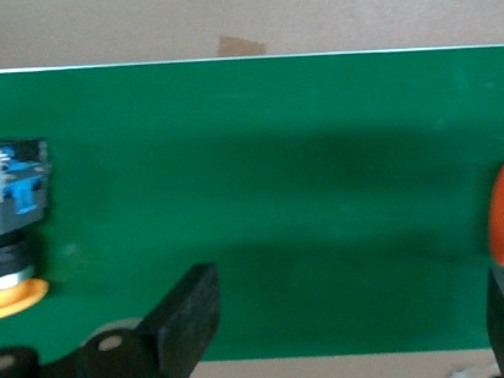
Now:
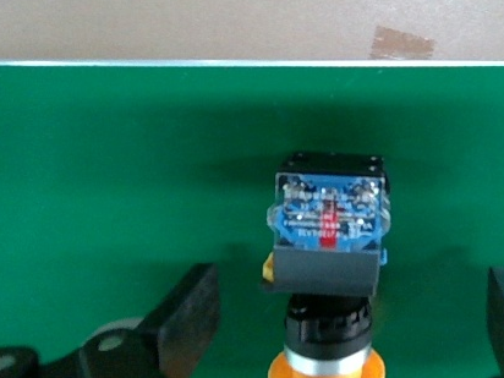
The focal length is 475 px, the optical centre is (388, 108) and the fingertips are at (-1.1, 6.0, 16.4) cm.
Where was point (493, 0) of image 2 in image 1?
[310, 9]
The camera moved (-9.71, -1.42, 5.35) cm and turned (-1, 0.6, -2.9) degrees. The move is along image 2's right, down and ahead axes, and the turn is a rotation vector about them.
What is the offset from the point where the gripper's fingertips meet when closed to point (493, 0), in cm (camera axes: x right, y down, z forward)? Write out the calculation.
Match in image 1: (310, 9)
Lens distortion: small
Corrected for the turn = (310, 9) rotated by (1, -0.6, 2.9) degrees = (310, -4)
Shift in x = 310 - 493 = -183 px
Pixels from centre = 310 - 388 = -78 px
Depth = (focal length * move right - pixels from centre * move ahead) / shift = (475 * (-9.71) - (-78) * 5.35) / (-183) = (-4612.25 - (-417.3)) / (-183) = -4194.95 / (-183) = 22.9 cm
Right of the camera = (x - centre x) * depth / focal length = (493 - 388) * 22.9 / 475 = 5.1 cm
Down from the camera = (y - centre y) * depth / focal length = (0 - 108) * 22.9 / 475 = -5.2 cm
From the fingertips = (right, down, depth) - fingertips = (5.1, -5.2, 22.9) - (-1.1, 6.0, 16.4) = (6.2, -11.2, 6.5) cm
Would closing now pinch that exact spot? no
